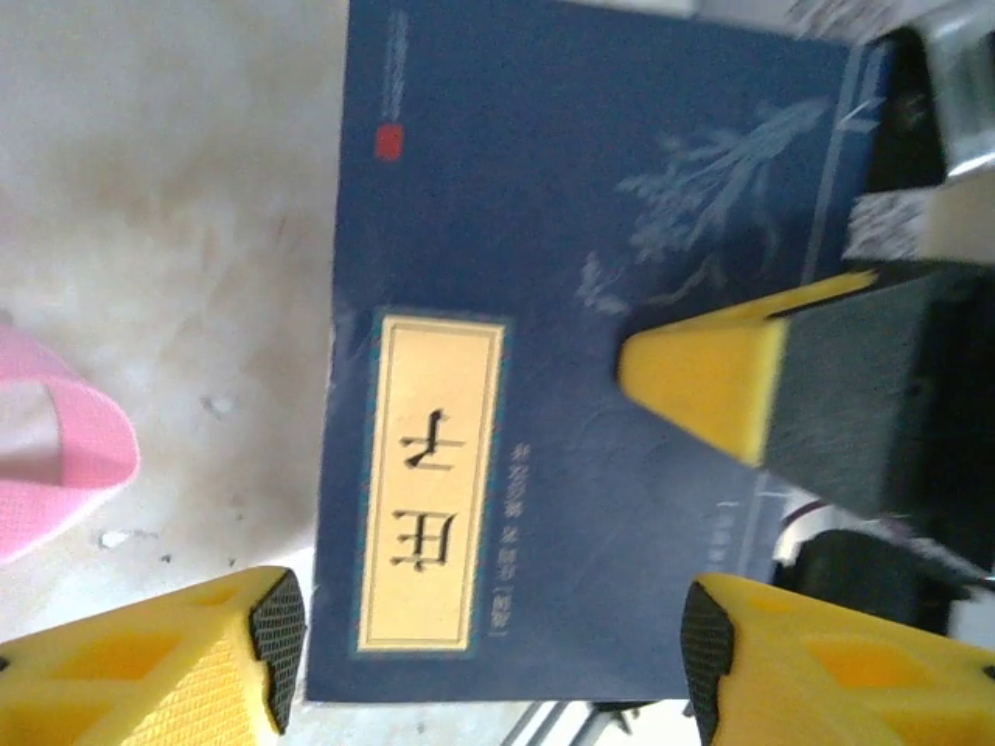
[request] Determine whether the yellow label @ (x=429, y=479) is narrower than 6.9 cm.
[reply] Yep.
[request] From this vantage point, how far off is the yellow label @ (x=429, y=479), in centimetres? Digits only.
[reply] 15.8
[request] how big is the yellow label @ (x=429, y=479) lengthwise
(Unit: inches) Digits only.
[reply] 3.6
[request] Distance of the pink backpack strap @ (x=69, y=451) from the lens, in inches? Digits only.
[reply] 6.8
